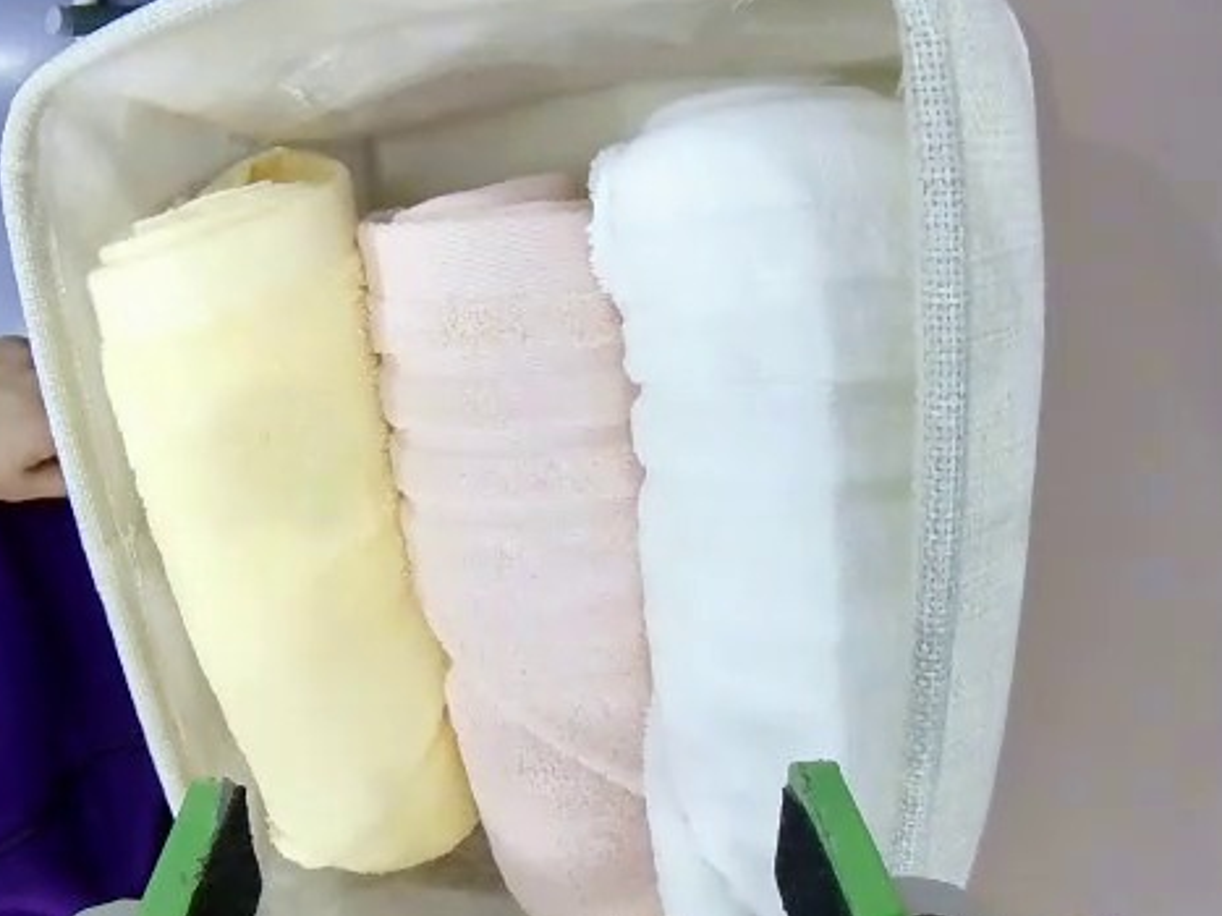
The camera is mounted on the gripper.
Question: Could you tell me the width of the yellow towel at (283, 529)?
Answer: 6.7 cm

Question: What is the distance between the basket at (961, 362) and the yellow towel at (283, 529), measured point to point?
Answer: 17.2 cm

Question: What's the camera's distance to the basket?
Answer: 11.7 cm

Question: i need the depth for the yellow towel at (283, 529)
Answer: 23.9 cm

